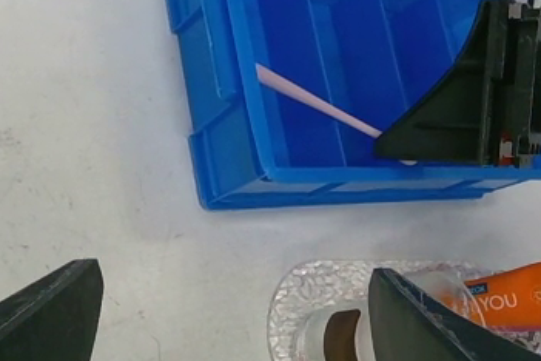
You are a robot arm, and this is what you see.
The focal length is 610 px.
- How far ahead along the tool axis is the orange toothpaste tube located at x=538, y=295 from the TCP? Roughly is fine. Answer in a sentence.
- Along where the gripper points, the separation between its tips and the orange toothpaste tube located at x=538, y=295 is 13 centimetres.
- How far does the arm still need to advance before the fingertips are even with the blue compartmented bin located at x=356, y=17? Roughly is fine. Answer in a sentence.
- The forward distance from the fingertips along the gripper's pointing direction to the blue compartmented bin located at x=356, y=17 is 38 centimetres.
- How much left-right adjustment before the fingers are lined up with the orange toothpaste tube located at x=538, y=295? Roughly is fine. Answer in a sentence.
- The left-right offset of the orange toothpaste tube located at x=538, y=295 with respect to the end effector is 19 centimetres right.
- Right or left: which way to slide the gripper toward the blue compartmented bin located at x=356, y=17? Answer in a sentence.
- Relative to the gripper, the blue compartmented bin located at x=356, y=17 is on the right.
